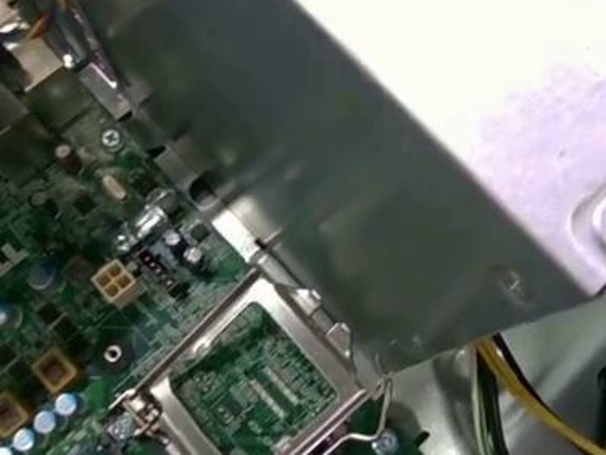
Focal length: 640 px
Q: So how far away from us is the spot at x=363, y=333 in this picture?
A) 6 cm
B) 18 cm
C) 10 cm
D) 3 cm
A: B)
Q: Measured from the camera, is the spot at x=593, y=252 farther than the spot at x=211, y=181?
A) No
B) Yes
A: A)
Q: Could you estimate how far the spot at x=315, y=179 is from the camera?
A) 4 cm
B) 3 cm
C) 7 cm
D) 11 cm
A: D)
